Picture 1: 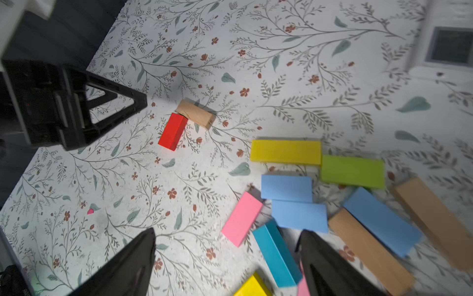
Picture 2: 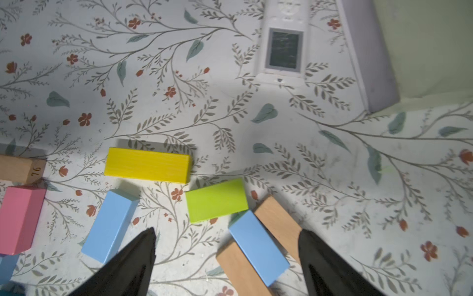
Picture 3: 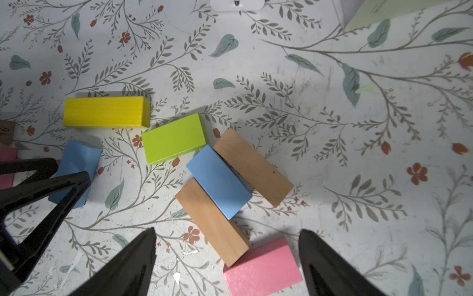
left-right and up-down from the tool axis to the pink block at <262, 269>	2.8 centimeters right and 6.2 centimeters down
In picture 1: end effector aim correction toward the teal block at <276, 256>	5.1 centimeters right and 9.3 centimeters down
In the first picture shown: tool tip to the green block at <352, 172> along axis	9.6 centimeters
